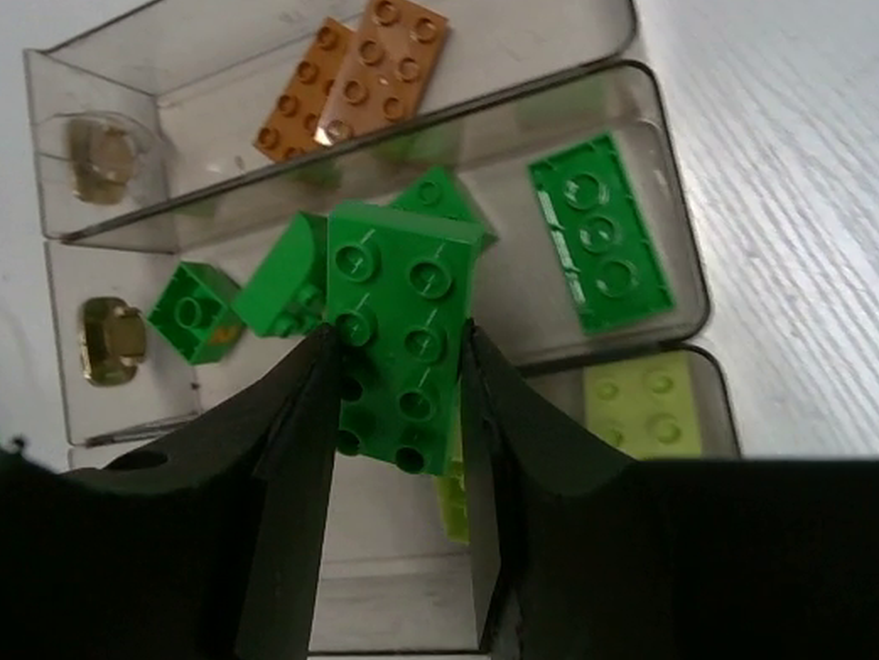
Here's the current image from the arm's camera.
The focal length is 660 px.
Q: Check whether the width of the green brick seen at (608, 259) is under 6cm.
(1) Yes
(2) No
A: (1)
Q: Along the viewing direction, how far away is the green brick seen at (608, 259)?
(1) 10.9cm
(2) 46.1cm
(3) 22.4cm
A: (3)
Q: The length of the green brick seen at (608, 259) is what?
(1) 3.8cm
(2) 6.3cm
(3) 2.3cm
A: (2)
